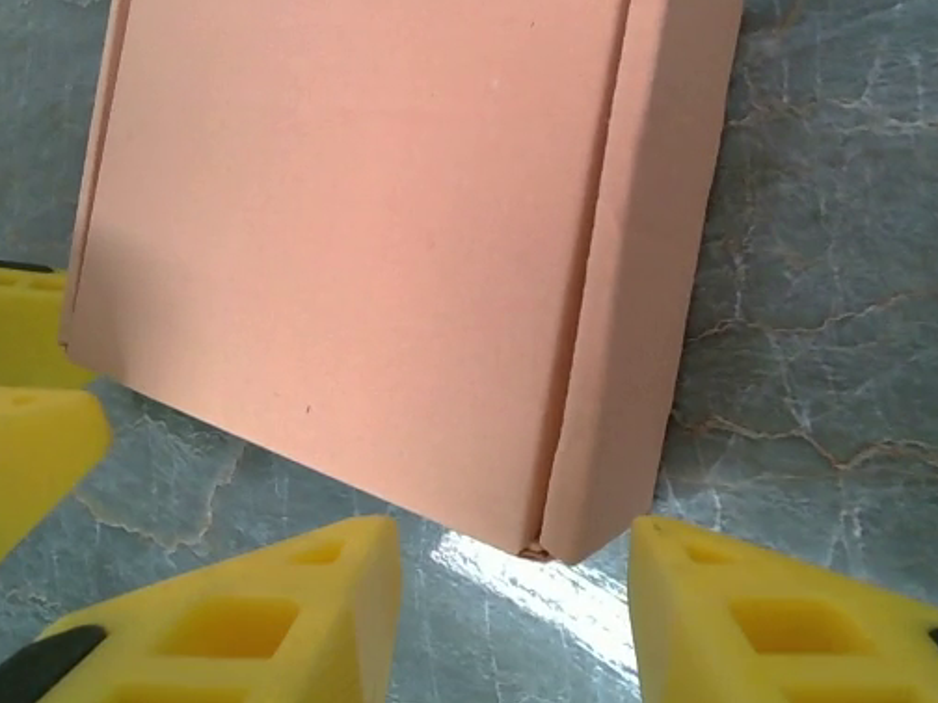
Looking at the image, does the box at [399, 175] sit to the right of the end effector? no
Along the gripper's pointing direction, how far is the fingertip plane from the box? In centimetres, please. 5.6 centimetres
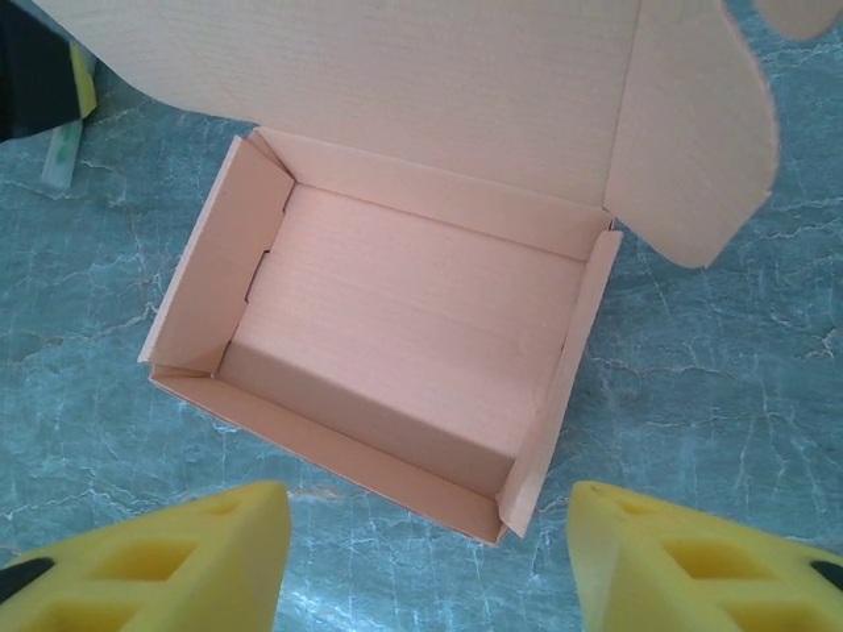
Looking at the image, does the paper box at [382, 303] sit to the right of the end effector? no
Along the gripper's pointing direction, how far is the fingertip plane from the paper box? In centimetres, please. 13.3 centimetres
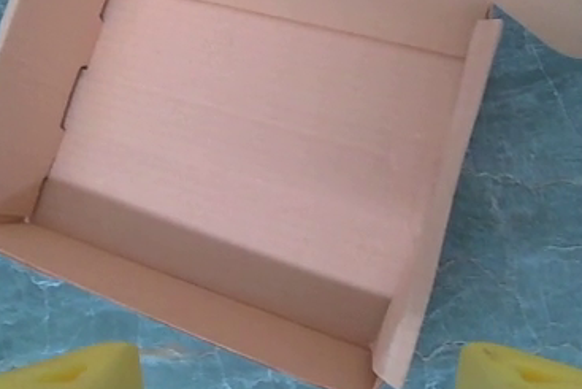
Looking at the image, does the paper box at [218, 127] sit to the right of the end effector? no
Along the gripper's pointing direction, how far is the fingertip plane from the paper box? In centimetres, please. 13.4 centimetres
